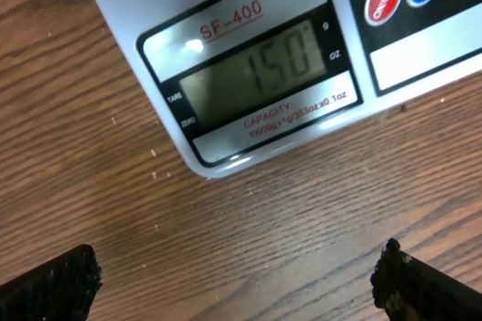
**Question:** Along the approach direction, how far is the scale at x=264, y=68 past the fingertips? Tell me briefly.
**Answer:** The axial distance from the jaws to the scale at x=264, y=68 is 4.1 centimetres.

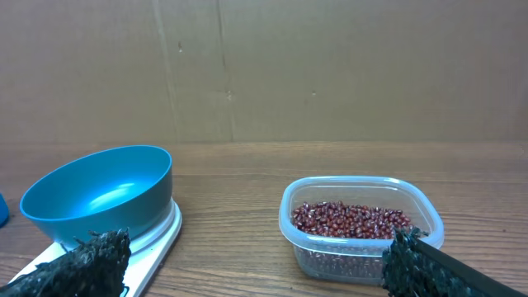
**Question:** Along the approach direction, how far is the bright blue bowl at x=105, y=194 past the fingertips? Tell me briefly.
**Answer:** The axial distance from the jaws to the bright blue bowl at x=105, y=194 is 25.7 centimetres.

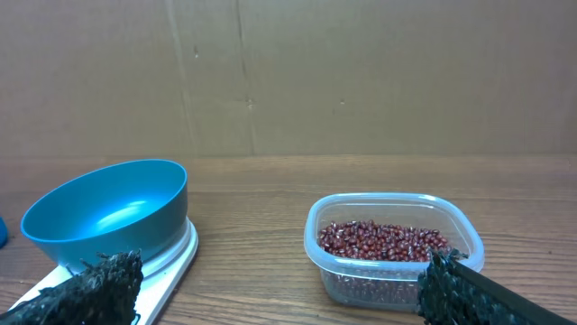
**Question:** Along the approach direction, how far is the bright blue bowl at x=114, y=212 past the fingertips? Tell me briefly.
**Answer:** The axial distance from the jaws to the bright blue bowl at x=114, y=212 is 25.7 centimetres.

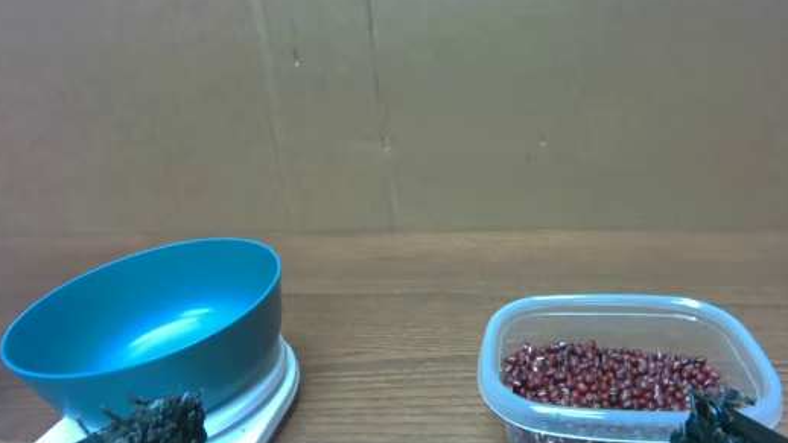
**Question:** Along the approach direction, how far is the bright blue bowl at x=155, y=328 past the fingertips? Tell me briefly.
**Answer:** The axial distance from the jaws to the bright blue bowl at x=155, y=328 is 25.6 centimetres.

